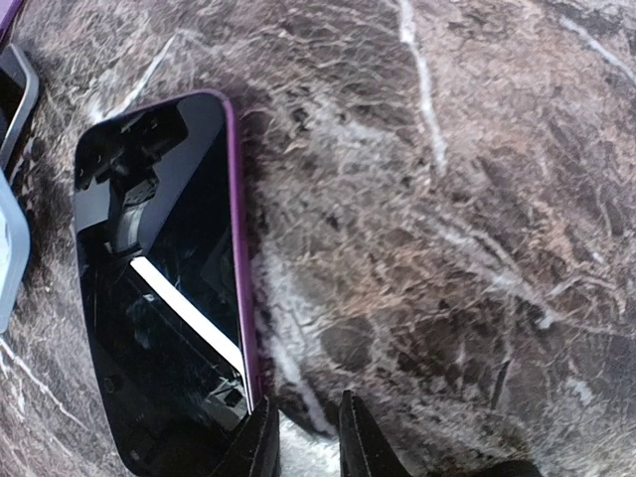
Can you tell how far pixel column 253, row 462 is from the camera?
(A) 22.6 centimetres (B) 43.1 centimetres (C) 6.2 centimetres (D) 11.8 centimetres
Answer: (C)
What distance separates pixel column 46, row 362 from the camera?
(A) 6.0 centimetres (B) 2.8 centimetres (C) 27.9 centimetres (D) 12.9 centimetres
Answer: (D)
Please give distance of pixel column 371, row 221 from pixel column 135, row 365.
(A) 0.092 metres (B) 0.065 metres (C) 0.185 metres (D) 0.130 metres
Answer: (A)
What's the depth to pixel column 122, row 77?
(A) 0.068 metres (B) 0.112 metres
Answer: (B)
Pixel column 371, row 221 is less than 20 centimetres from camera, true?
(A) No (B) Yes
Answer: (B)
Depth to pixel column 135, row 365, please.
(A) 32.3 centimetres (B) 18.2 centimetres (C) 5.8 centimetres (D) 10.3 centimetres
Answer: (D)
